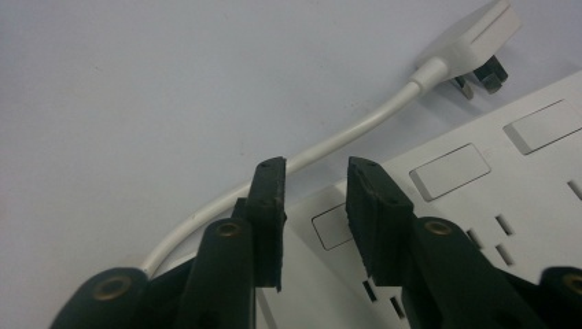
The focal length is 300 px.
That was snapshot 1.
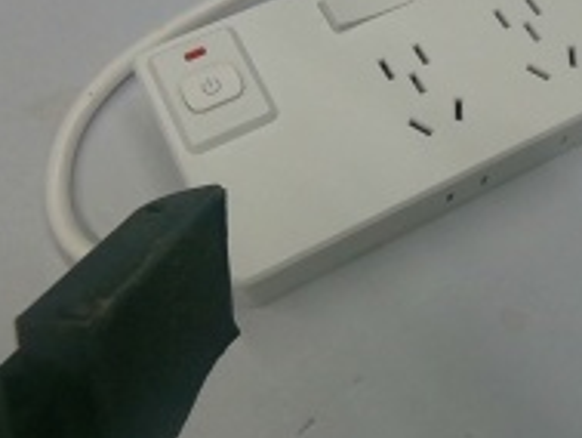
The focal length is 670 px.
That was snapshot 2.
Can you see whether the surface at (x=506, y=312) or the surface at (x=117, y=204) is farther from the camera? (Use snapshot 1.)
The surface at (x=117, y=204).
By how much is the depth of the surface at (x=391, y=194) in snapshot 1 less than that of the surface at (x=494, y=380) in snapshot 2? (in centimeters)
12.2 cm.
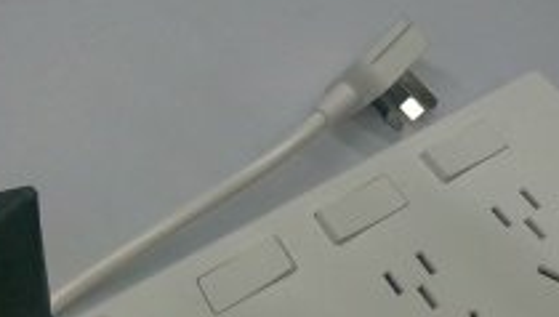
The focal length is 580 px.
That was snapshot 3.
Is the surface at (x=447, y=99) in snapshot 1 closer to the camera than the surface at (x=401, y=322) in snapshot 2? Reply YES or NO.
YES.
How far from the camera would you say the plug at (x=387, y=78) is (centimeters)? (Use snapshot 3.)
~21.4 cm.
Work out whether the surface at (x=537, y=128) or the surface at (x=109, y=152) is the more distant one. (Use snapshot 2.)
The surface at (x=109, y=152).
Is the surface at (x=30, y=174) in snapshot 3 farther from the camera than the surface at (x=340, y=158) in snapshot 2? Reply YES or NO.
YES.
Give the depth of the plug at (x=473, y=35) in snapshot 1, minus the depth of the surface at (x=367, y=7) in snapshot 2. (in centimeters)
-9.4 cm.
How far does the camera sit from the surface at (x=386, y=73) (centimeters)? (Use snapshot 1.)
~16.4 cm.
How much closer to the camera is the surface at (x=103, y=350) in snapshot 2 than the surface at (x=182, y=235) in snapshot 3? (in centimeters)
14.6 cm.
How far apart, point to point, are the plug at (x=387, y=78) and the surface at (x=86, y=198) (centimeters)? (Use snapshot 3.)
~12.5 cm.
